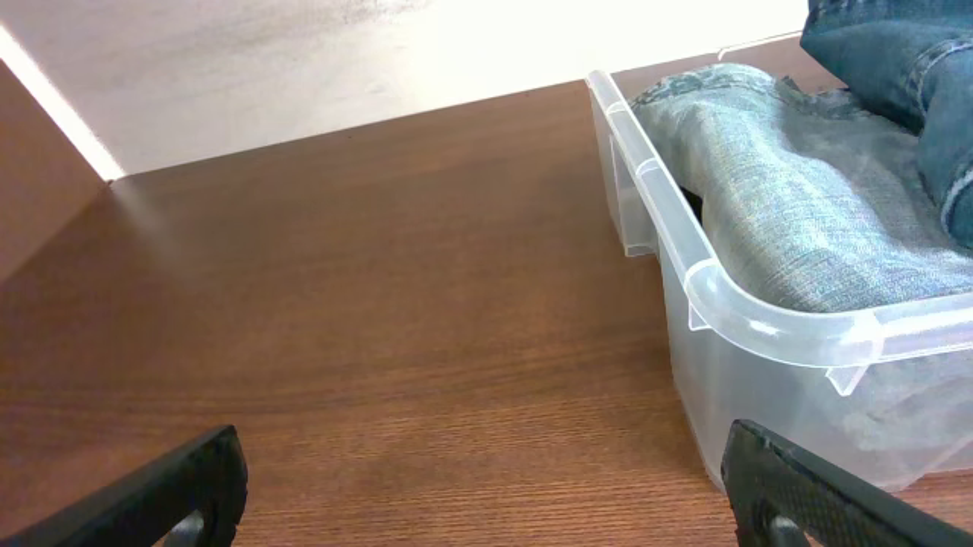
Centering the tool tip on the container @ (762, 342) calls for a sideways translation of 2.7 inches right.
In the pointing direction, the distance still to close between the jaws and the container @ (762, 342) is 1.2 inches.
In the tool frame, the up-or-down offset from the tool line to the blue garment @ (893, 44) is 2.7 inches up.
